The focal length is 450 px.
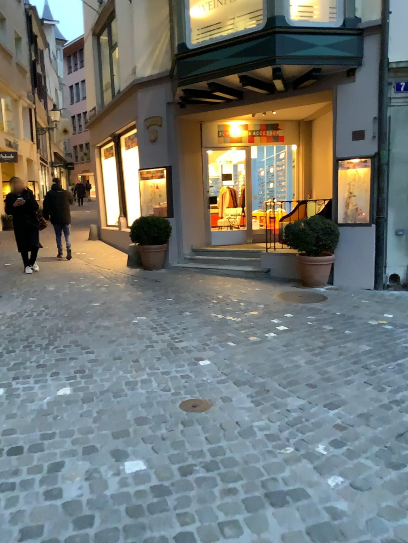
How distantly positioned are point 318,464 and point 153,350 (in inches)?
79.5

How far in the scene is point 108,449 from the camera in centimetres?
235

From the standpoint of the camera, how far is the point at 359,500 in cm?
194

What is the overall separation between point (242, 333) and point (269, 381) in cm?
119

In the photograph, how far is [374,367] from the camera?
11.5ft

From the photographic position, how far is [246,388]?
3143 millimetres

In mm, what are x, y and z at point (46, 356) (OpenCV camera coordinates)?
(-1322, 769, 3771)

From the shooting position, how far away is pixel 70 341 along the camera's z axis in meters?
4.16

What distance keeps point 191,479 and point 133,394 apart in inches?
40.3

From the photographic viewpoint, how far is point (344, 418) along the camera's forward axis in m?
2.69

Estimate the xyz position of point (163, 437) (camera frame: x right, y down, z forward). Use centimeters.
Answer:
(-22, 96, 249)

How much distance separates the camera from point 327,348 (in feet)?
13.0

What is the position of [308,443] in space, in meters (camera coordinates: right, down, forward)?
(0.57, 0.96, 2.41)

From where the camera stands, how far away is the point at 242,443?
242 cm

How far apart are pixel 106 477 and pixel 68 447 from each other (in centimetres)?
36

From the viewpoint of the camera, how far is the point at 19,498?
1.96 m

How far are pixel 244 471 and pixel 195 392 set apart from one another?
95 cm
